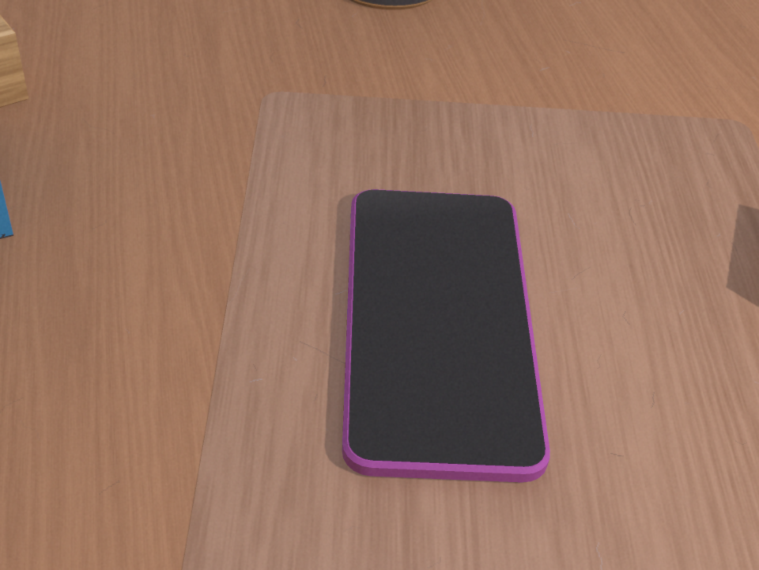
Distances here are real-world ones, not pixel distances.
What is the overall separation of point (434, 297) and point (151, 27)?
259 millimetres

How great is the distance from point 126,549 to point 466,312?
0.525 feet

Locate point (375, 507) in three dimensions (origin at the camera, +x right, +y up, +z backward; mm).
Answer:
(-1, -77, -356)

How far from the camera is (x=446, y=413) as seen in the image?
1.237ft

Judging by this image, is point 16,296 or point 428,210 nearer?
point 16,296

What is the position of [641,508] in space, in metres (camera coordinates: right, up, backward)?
(0.092, -0.079, -0.363)

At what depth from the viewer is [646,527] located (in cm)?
35.7

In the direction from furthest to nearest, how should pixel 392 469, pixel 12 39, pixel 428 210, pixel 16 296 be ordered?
1. pixel 12 39
2. pixel 428 210
3. pixel 16 296
4. pixel 392 469

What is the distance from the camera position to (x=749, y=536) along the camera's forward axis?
0.357 metres

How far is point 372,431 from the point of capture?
36.9cm

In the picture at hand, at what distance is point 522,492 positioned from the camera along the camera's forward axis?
364mm

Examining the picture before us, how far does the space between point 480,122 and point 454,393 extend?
0.190 metres

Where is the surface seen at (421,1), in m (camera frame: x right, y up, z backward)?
(0.025, 0.165, -0.602)

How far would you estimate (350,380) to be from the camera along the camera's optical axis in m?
0.386

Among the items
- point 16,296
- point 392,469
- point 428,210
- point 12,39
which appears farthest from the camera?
point 12,39

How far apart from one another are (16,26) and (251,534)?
35.1 cm

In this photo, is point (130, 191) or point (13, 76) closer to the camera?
point (130, 191)

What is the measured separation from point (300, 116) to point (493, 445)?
0.223 metres

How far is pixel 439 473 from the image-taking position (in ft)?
1.187

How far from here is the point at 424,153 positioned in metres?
0.504

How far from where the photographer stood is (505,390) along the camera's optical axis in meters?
0.387

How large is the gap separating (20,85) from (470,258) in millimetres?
242
